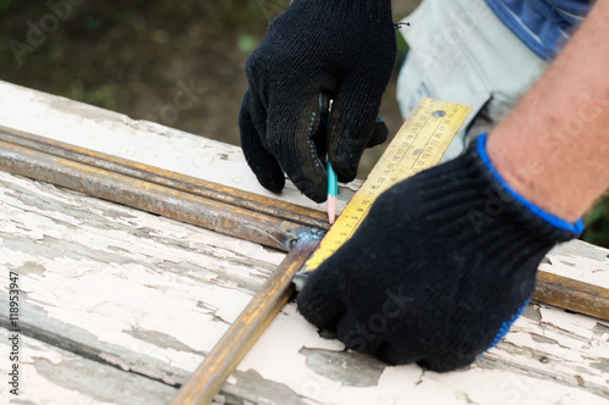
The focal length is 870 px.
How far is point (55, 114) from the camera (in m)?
0.686
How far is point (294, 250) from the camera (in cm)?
54.5
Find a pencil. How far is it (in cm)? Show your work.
Location: (331, 190)
Edge pixels: (328, 156), (333, 222)
Apparent span = sqrt((333 - 328)^2 + (222 - 156)^2) = 66 px
True span ≈ 4.3 cm
Distance from the camera = focal length * true span / apparent span = 870 * 4.3 / 66 = 56.7 cm
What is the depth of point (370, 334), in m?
0.469
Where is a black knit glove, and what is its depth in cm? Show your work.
Location: (435, 267)
Edge pixels: (318, 326), (535, 206)
Apparent span = sqrt((535 - 318)^2 + (326 - 206)^2) = 248 px
True span ≈ 13.0 cm
Distance from the camera = focal length * true span / apparent span = 870 * 13.0 / 248 = 45.6 cm
